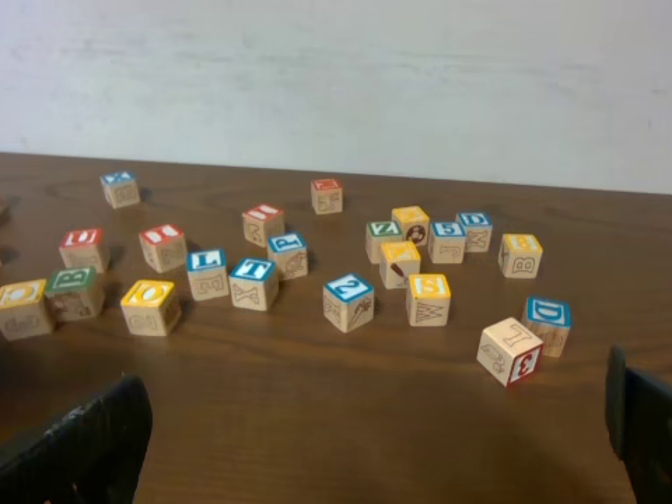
**Determine whether the wooden cube at <508, 354> must move left or right to become horizontally centred in the image.**
left

**Looking at this image, is the wooden cube at <508, 354> narrow enough for a gripper whose fingers open to 1.3 inches?**
no

